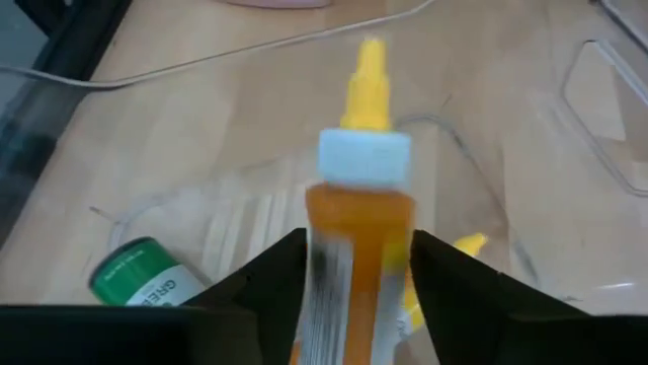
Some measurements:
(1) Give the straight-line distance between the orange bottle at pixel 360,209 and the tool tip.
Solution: 0.020 metres.
